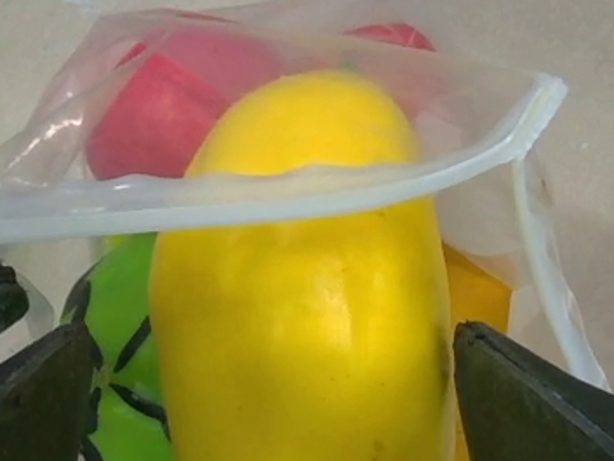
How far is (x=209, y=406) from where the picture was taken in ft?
0.483

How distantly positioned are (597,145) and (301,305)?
8.87 inches

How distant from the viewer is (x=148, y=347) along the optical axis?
183mm

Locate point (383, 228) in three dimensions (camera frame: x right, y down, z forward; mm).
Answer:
(14, 0, 142)

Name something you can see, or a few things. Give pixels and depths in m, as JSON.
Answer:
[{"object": "yellow fruit", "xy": [305, 390], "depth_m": 0.137}]

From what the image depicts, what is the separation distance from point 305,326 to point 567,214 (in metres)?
0.217

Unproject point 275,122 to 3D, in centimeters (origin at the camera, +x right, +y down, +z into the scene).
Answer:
(-0.7, -2.2, 15.4)

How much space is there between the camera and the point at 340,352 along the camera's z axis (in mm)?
137

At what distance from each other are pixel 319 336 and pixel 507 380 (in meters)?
0.035

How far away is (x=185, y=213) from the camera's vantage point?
0.401 feet

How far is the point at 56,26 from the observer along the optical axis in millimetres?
355

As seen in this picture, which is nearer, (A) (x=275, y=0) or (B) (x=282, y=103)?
(B) (x=282, y=103)

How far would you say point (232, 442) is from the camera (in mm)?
145

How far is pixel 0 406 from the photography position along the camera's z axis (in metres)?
0.101

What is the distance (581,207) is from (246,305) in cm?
22.2

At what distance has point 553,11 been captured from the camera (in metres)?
0.322

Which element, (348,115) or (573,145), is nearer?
(348,115)

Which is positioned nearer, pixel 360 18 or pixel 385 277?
pixel 385 277
